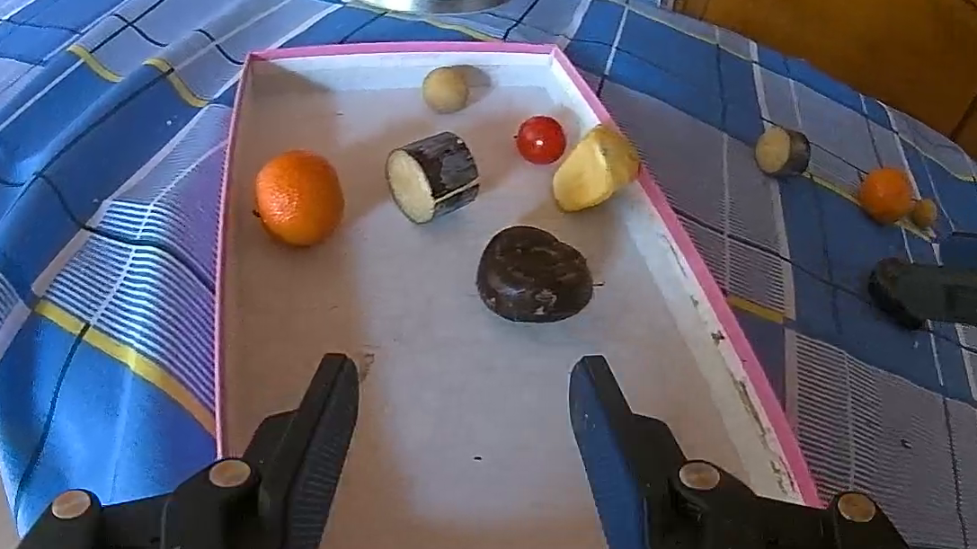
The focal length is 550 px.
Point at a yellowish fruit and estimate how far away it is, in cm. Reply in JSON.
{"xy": [602, 161], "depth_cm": 23.8}
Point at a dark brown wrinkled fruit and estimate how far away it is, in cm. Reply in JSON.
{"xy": [533, 275], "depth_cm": 20.6}
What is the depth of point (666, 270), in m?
0.24
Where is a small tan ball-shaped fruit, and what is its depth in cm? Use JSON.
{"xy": [448, 92], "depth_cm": 30.0}
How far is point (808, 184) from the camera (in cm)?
34.0
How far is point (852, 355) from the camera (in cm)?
23.7
